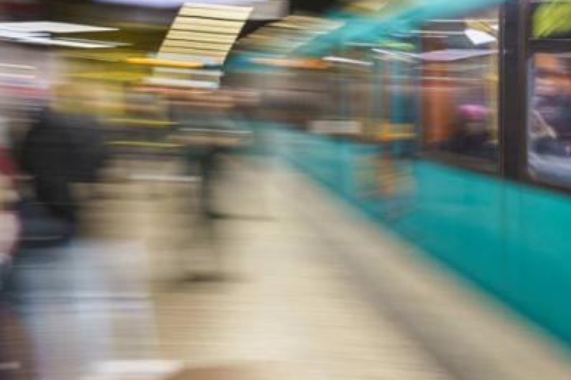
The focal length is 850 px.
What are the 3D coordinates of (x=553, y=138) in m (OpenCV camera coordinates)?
(1.50, -0.29, 4.71)

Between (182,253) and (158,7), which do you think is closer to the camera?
(182,253)

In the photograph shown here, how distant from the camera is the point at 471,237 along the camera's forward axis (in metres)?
6.05

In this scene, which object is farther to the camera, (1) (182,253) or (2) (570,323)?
(1) (182,253)

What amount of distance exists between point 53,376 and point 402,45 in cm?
465

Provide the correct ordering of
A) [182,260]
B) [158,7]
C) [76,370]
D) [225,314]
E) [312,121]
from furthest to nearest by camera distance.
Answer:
[312,121] > [158,7] > [182,260] > [225,314] > [76,370]

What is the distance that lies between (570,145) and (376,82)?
163 inches

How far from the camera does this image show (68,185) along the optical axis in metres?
4.02

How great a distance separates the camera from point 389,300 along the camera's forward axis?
6347 millimetres

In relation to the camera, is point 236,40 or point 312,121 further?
point 236,40

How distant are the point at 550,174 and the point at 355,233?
472 centimetres

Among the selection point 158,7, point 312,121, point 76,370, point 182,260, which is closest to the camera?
point 76,370

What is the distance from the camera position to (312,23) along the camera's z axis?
1273 centimetres

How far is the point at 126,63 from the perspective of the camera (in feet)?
44.4

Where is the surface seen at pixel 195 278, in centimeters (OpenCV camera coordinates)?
(-73, 74, 710)

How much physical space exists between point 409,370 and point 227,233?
131 inches

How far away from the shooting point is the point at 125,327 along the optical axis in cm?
480

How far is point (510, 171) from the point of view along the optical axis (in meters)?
5.29

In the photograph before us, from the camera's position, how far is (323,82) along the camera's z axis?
1170cm

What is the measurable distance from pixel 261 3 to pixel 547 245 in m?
6.48

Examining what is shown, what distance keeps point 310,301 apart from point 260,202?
593cm

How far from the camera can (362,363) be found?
4.84 meters

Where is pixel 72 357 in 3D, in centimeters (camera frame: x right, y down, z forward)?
(-101, 80, 414)
